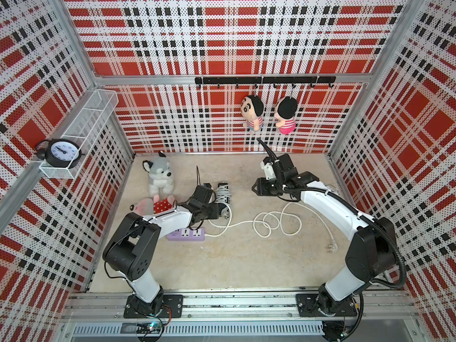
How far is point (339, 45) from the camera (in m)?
0.831
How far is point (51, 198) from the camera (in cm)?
69.8
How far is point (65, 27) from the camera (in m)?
0.750
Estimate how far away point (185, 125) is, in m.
1.143
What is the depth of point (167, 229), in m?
0.567
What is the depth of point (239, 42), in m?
0.819
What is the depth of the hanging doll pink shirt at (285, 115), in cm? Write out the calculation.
Edge pixels: (284, 134), (286, 96)
Physical size ~ 17.6 cm
Apparent size = sqrt((286 - 284)**2 + (134 - 96)**2) = 38 px
Focal length ~ 210 px
Depth = focal length * physical size / apparent size = 210 * 17.6 / 38 = 97.3 cm
